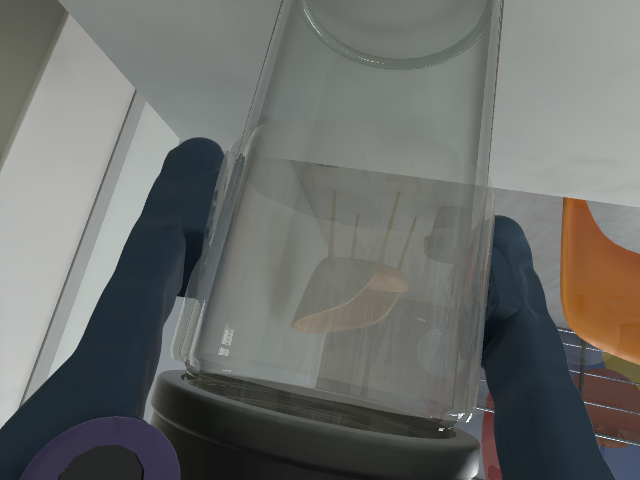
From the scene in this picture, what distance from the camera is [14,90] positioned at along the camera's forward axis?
0.936 feet

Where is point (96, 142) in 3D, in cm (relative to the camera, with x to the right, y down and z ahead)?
(-17.5, -7.6, 34.2)

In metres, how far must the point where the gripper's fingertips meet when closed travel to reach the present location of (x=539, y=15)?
0.096

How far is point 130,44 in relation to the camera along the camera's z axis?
21.1 centimetres

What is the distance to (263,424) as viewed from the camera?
73 mm

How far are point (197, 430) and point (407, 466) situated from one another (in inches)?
1.46

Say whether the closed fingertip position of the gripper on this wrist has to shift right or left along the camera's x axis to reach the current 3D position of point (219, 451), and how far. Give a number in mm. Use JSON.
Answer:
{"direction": "left", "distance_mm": 25}

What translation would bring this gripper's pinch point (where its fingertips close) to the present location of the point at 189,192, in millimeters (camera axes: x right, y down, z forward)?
(-40, -5, -29)

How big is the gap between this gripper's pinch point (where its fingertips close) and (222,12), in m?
0.107

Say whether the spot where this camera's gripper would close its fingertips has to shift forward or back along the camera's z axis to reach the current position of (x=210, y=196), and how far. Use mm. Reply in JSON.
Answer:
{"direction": "back", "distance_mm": 28}

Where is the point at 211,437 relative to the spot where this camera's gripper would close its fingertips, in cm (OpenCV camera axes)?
(-2.7, 4.0, -6.0)

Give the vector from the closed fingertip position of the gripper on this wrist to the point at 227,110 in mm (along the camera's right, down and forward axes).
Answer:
(-62, -69, 118)

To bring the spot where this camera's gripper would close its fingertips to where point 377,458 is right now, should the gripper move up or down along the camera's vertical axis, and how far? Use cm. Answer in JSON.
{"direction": "down", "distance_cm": 4.2}

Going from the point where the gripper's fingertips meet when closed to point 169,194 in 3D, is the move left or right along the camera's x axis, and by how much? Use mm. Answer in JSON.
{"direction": "left", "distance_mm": 44}

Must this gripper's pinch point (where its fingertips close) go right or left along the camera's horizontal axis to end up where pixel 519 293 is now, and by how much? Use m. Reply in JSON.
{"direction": "right", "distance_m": 0.042}

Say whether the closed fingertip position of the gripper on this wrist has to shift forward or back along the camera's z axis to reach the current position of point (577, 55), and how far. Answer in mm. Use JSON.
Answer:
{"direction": "forward", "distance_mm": 24}

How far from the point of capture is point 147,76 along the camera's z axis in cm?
23.6

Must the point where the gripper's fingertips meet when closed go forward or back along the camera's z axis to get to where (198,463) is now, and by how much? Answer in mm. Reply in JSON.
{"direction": "back", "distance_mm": 59}
